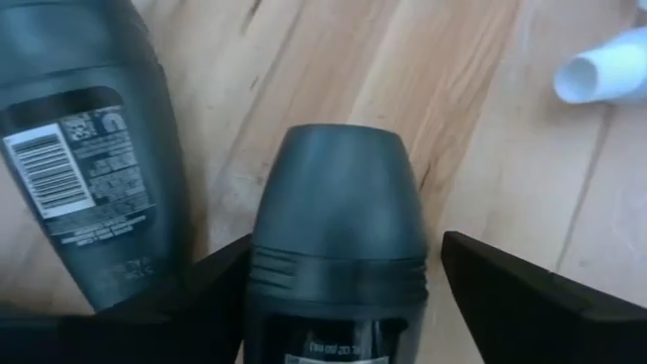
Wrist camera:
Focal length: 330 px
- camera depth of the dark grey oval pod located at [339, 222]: 3.0 inches
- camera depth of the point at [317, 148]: 3.2 inches
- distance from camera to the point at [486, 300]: 3.3 inches
